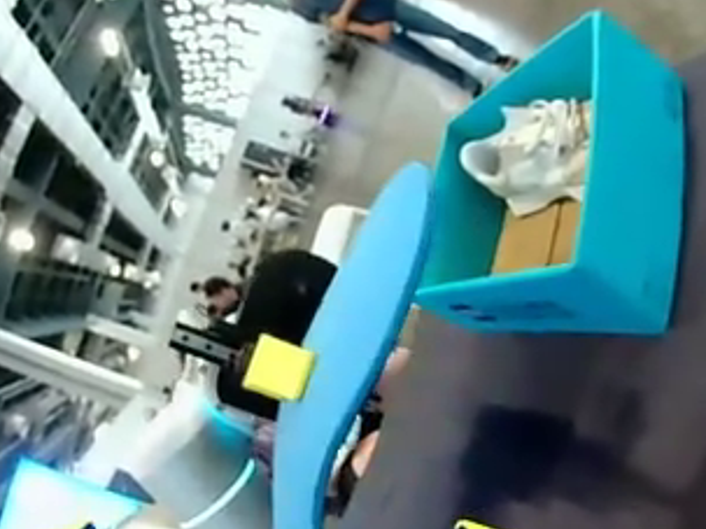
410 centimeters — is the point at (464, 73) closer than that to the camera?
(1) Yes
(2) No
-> 1
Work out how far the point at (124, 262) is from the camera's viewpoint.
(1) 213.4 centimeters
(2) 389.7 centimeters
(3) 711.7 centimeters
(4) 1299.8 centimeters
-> 3
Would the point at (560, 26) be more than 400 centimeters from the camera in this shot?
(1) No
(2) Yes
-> 1
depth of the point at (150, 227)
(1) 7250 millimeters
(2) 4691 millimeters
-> 1
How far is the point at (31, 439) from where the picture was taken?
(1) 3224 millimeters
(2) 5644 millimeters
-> 2
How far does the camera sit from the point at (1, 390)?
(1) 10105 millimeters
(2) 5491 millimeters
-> 2
